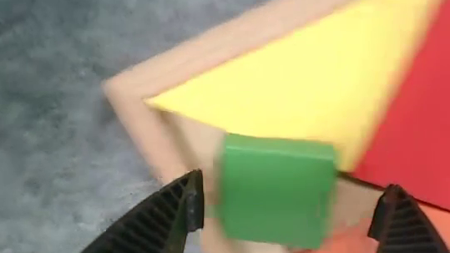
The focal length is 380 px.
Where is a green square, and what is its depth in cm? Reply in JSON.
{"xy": [276, 189], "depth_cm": 12.1}
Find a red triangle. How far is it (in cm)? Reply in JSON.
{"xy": [435, 116], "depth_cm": 12.2}
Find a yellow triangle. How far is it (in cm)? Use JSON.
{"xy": [318, 92], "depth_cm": 11.8}
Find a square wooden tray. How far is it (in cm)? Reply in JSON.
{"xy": [235, 32], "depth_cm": 11.2}
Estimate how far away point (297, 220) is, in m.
0.125
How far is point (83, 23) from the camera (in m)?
0.118
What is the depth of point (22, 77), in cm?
12.3
